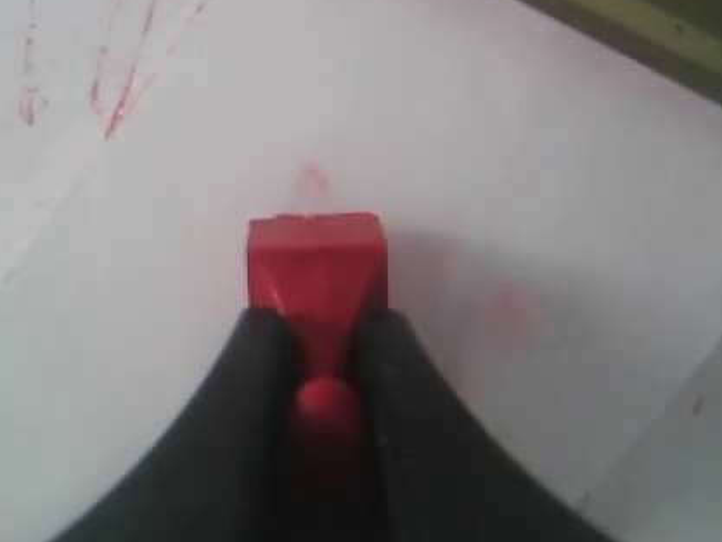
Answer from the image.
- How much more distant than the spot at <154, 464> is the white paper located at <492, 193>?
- approx. 8cm
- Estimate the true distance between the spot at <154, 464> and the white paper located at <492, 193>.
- approx. 9cm
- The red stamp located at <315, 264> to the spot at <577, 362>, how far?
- approx. 7cm
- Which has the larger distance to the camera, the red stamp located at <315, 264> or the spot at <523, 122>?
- the spot at <523, 122>
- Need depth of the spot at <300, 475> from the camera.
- approx. 10cm
